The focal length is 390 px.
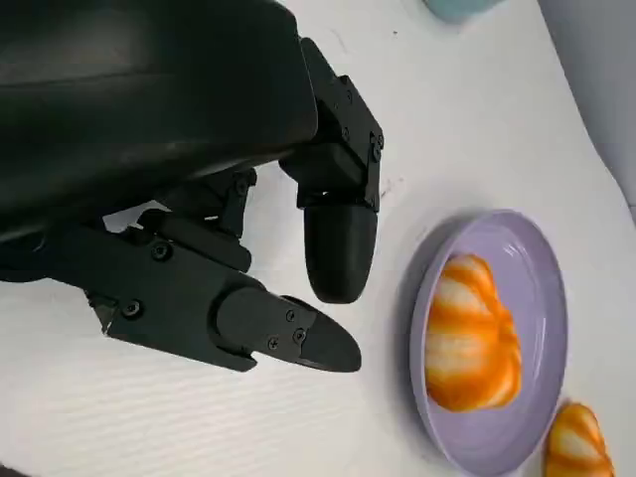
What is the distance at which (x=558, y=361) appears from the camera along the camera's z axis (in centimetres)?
34.6

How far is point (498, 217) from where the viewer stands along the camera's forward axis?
0.303m

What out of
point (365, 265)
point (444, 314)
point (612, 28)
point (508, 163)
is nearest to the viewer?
point (365, 265)

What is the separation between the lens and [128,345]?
173 millimetres

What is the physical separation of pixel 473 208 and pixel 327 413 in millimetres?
195

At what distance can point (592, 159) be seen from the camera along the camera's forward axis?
0.447m

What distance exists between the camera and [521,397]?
334 mm

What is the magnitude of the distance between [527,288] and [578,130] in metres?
0.210

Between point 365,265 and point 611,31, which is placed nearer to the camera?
point 365,265

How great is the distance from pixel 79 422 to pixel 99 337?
0.036 m

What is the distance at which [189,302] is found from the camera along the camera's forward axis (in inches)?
3.43

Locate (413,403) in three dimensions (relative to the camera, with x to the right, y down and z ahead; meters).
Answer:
(0.063, 0.115, 0.273)

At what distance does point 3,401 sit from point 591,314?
513 millimetres

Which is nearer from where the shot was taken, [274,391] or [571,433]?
[274,391]

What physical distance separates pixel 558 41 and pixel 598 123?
0.112 meters

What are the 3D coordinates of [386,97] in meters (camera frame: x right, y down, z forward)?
(0.042, -0.097, 0.265)

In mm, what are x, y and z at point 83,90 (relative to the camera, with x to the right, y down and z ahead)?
(-34, -22, 56)

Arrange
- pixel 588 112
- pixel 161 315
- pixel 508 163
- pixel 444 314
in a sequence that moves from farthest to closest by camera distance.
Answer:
pixel 588 112 > pixel 508 163 > pixel 444 314 > pixel 161 315

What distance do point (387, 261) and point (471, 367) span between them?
8.3 cm

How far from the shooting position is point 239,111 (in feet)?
0.239

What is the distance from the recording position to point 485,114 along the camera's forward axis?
1.080 ft

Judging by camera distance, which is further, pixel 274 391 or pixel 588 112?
pixel 588 112

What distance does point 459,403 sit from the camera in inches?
9.48
